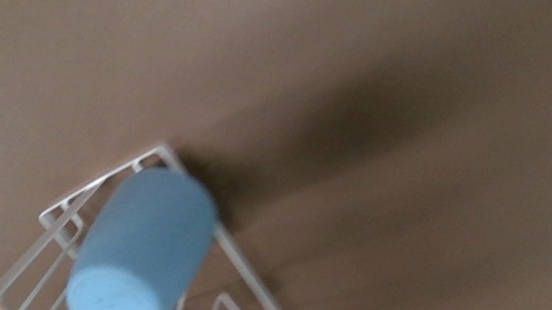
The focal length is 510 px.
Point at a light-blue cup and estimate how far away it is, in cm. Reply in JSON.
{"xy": [143, 255], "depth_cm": 28.5}
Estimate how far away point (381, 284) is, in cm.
43.3
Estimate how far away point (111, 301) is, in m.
0.279
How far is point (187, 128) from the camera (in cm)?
37.9
